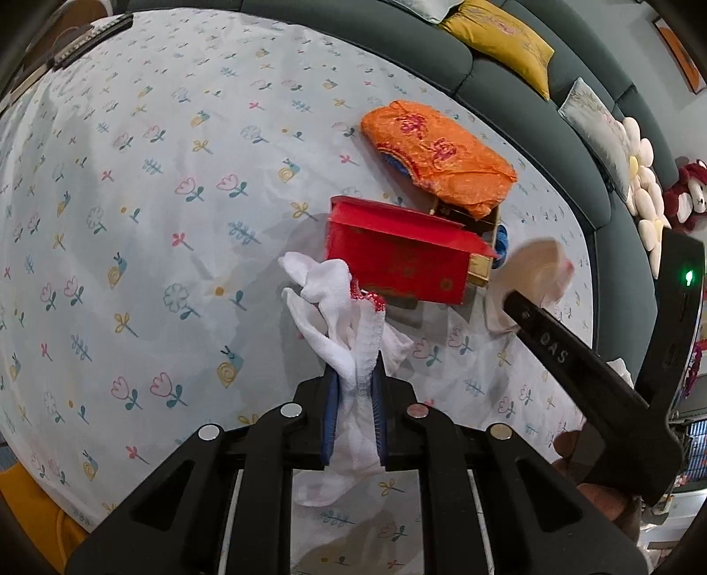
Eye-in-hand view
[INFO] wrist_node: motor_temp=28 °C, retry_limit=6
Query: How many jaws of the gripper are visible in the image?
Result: Two jaws of the gripper are visible.
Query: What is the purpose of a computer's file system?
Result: A file system organizes how data is stored and retrieved on a storage device.
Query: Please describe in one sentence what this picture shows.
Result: A black gripper holds a white cloth above a table with a patterned cover, on which a red box and an orange packet lie, with a sofa in the background.
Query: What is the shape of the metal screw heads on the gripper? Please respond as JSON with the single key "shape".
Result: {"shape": "circle"}
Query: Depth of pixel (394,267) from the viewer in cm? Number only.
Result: 15.7
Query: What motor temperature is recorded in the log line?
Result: 28 °C
